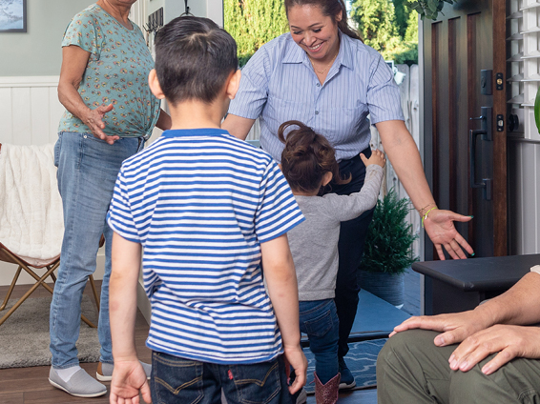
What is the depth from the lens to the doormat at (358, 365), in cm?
326.2
